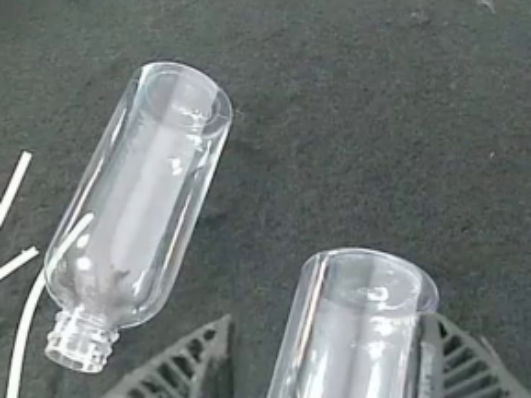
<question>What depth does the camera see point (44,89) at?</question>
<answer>291 mm</answer>
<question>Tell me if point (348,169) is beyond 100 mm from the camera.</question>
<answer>Yes</answer>
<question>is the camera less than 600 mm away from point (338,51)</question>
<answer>Yes</answer>
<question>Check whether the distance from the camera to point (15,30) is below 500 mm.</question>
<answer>Yes</answer>
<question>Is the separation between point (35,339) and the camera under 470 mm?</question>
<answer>Yes</answer>
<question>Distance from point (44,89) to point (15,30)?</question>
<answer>48 mm</answer>
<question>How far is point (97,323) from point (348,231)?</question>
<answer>87 mm</answer>
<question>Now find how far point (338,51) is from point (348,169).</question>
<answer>61 mm</answer>
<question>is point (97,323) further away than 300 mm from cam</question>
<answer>No</answer>
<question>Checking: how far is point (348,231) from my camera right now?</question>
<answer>222 mm</answer>
